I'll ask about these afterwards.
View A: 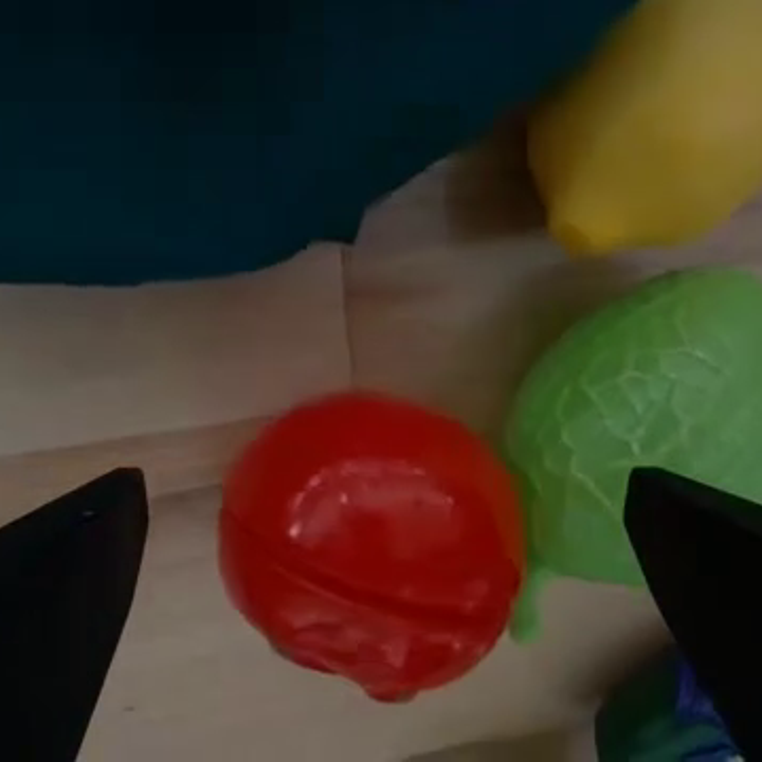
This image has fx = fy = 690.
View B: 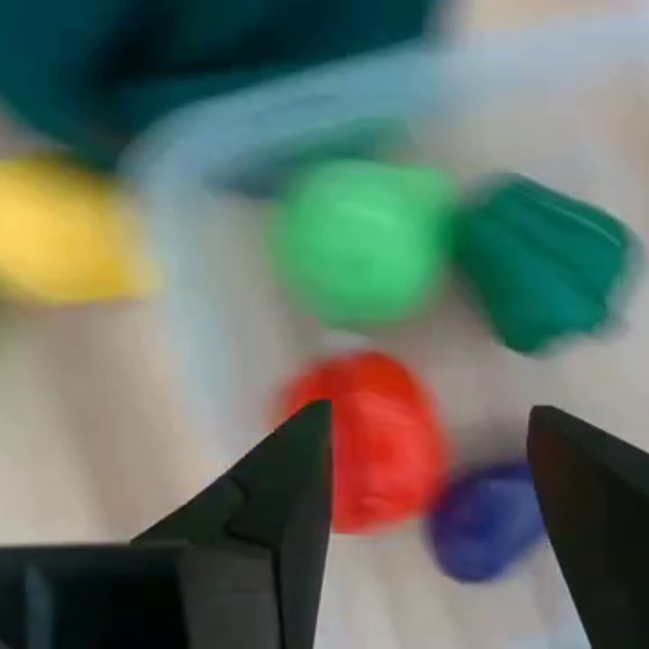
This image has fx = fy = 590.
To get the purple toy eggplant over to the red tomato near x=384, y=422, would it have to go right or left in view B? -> Left
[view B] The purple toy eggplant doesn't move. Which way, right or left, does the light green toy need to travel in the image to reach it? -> Right
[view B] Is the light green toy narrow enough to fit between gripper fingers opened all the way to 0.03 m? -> No
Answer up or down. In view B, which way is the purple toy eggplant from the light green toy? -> Down
